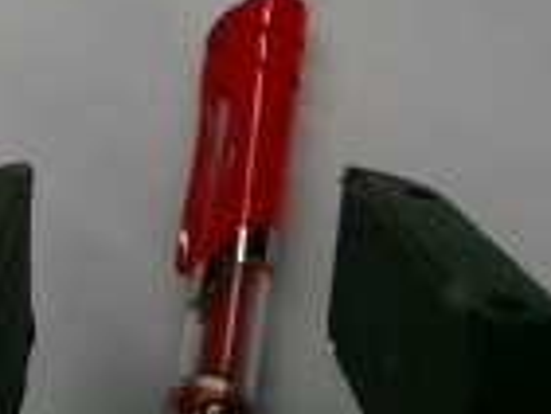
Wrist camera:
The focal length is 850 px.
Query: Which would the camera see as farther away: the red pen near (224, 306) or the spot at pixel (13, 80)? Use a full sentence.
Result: For the red pen near (224, 306) versus the spot at pixel (13, 80), the deeper object is the spot at pixel (13, 80).
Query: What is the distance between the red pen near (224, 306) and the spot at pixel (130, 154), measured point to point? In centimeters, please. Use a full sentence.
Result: The spot at pixel (130, 154) lies at a distance from the red pen near (224, 306) of about 3.3 centimeters.
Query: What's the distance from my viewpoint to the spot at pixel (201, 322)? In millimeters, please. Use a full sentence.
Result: Along the camera's viewing axis, the spot at pixel (201, 322) is 119 millimeters out.
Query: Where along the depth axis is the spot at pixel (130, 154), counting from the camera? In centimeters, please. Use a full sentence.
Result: The distance between the lens and the spot at pixel (130, 154) is 13.8 centimeters.
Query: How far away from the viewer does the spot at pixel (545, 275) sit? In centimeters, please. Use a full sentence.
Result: The spot at pixel (545, 275) is at a depth of 13.6 centimeters.
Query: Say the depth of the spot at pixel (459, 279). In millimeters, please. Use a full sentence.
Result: In this image, the depth of the spot at pixel (459, 279) is roughly 77 millimeters.
